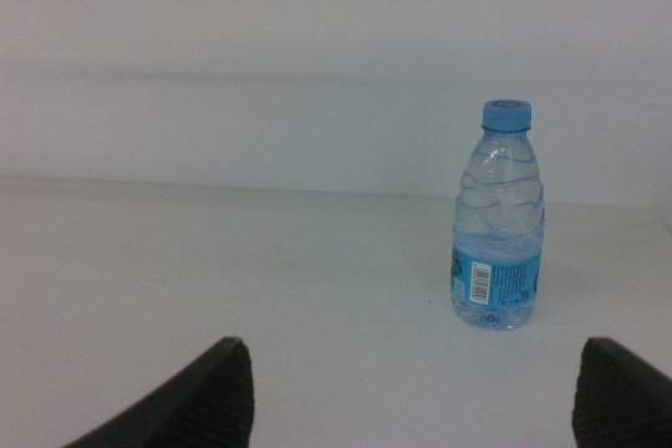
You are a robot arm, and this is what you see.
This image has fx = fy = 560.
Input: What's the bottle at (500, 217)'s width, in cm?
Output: The physical width of the bottle at (500, 217) comes out to 6.1 cm.
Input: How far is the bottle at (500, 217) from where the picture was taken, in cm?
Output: In camera coordinates, the bottle at (500, 217) has a depth of 38.1 cm.
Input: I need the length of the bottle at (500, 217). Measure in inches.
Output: The longest measurement of the bottle at (500, 217) is around 6.4 in.
